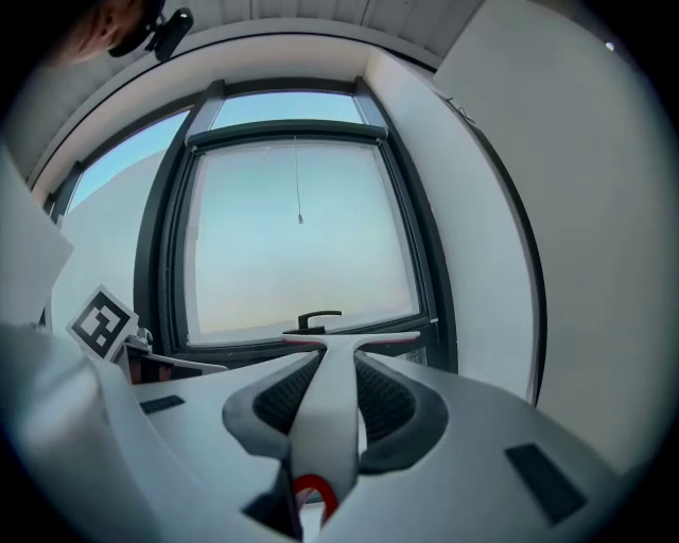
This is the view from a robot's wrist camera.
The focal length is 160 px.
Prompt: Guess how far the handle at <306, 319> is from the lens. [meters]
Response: approx. 0.436 m

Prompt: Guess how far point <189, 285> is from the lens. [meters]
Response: approx. 0.403 m

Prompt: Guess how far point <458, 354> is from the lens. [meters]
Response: approx. 0.432 m

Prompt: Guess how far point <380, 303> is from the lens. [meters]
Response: approx. 0.519 m

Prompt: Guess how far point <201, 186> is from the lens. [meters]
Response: approx. 0.464 m

